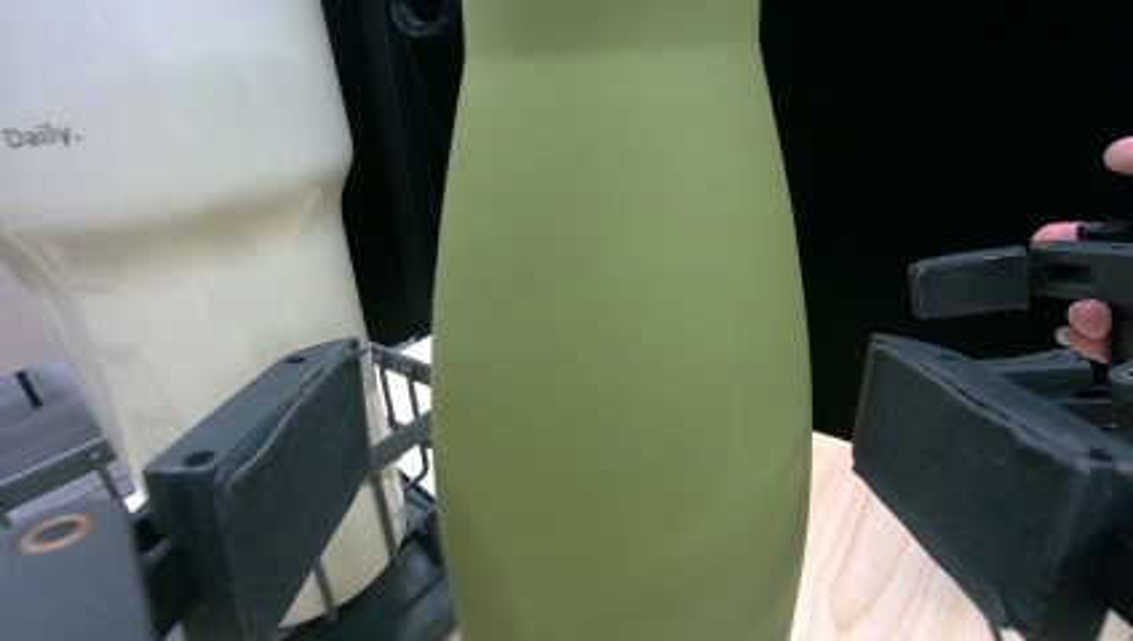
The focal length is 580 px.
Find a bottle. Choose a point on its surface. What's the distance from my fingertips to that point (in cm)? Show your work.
Where the fingertips would meet: pixel (615, 359), depth ≈ 11.4 cm
Bottle: pixel (621, 332), depth ≈ 7.1 cm
Forward = object depth − fingertip depth = 7.1 − 11.4 = -4.3 cm
Right of the fingertips ≈ -0.3 cm
Down from the fingertips ≈ -0.6 cm
Total distance = √(forward² + right² + down²) = √((-4.3)² + (-0.3)² + (-0.6)²) = 4.4 cm
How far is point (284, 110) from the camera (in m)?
0.14
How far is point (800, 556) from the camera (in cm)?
9.9
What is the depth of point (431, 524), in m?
0.25
